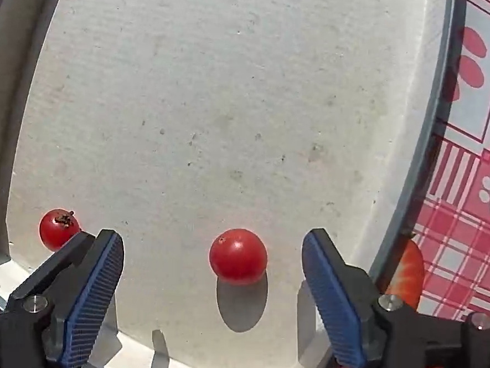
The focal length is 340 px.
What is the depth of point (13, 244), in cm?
18.3
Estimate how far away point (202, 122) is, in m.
0.145
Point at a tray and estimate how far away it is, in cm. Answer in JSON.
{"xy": [215, 42], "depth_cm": 14.3}
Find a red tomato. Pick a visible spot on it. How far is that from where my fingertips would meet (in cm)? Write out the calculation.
Where the fingertips would meet: pixel (214, 243), depth ≈ 12.9 cm
Red tomato: pixel (236, 255), depth ≈ 12.4 cm
Ahead = object depth - fingertip depth = 12.4 - 12.9 = -0.5 cm
Right of the fingertips ≈ 0.8 cm
Down from the fingertips ≈ 0.3 cm
Total distance = √(ahead² + right² + down²) = √((-0.5)² + 0.8² + 0.3²) = 1.0 cm
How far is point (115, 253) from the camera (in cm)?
10.6
